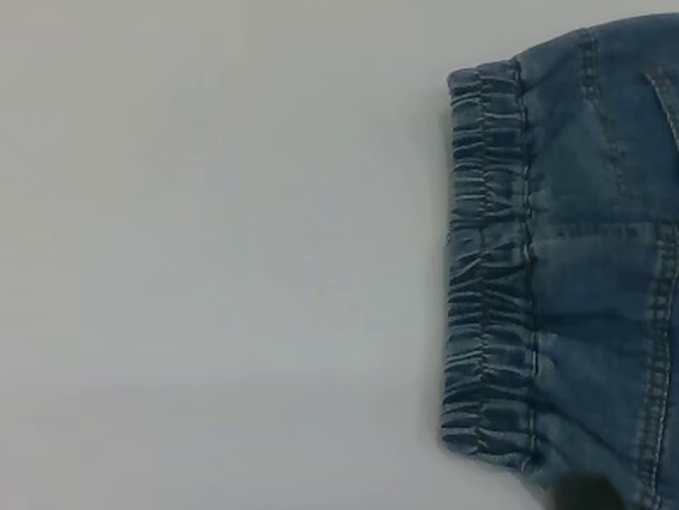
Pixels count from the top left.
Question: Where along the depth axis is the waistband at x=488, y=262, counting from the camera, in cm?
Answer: 51.9

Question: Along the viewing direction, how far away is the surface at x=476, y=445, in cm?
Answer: 46.5

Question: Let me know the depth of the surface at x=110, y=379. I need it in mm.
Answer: 505

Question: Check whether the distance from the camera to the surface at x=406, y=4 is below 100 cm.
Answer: Yes.

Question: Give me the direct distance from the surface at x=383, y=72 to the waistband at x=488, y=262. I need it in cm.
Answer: 17.7

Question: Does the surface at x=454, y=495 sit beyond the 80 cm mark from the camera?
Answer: No.

